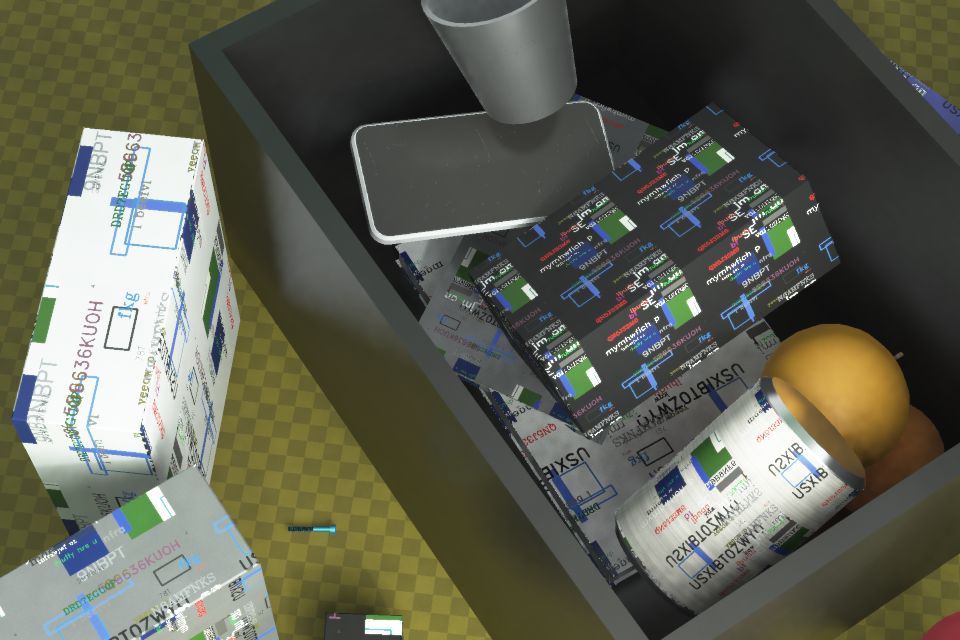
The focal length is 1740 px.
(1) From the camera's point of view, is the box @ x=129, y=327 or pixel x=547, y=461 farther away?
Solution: Pixel x=547, y=461
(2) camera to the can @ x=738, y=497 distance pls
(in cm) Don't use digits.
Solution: Eighty-four centimetres
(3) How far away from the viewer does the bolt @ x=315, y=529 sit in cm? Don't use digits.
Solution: One hundred centimetres
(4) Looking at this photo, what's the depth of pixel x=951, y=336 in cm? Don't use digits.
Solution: Ninety-six centimetres
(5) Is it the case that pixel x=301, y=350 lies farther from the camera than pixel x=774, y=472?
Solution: Yes
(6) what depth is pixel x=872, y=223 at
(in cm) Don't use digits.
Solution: Ninety-seven centimetres
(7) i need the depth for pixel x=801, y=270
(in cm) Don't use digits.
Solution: Ninety centimetres
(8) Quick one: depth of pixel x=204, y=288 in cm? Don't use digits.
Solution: Ninety-three centimetres
